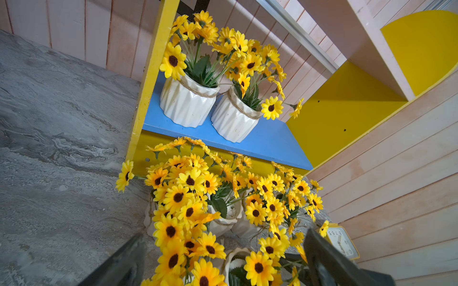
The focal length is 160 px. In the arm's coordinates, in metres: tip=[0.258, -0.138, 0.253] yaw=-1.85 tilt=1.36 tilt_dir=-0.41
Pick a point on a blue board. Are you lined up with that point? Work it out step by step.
Blue board: pixel (271, 143)
Where the gripper would land if lowered vertically: (174, 274)
Error right in the image ≈ 0.202 m
Error up in the image ≈ 0.295 m
Image right, in the arm's axes = (cos(yaw), sin(yaw)) = (cos(-1.85), sin(-1.85)) = (-0.276, -0.961)
Image up, in the arm's axes = (-sin(yaw), cos(yaw)) = (0.961, -0.276)
Move = error right · image right + error up · image up = 0.202 · (-0.276, -0.961) + 0.295 · (0.961, -0.276) = (0.228, -0.276) m
Goal = tip + move = (0.258, -0.138) + (0.228, -0.276) = (0.486, -0.414) m
Length of the move = √(0.228² + (-0.276)²) = 0.358 m
Lined up (within 0.02 m)? 0.358 ≥ 0.02, so no
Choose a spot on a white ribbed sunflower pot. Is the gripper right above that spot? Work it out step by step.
White ribbed sunflower pot: pixel (188, 99)
Where the gripper would land if lowered vertically: (174, 274)
Error right in the image ≈ -0.042 m, ignoring height (the point only appears right of the landing spot because of the viewpoint)
Error up in the image ≈ 0.202 m
Image right, in the arm's axes = (cos(yaw), sin(yaw)) = (cos(-1.85), sin(-1.85)) = (-0.276, -0.961)
Image up, in the arm's axes = (-sin(yaw), cos(yaw)) = (0.961, -0.276)
Move = error right · image right + error up · image up = -0.042 · (-0.276, -0.961) + 0.202 · (0.961, -0.276) = (0.206, -0.015) m
Goal = tip + move = (0.258, -0.138) + (0.206, -0.015) = (0.464, -0.153) m
Length of the move = √(0.206² + (-0.015)²) = 0.207 m
Lined up (within 0.02 m)? 0.207 ≥ 0.02, so no
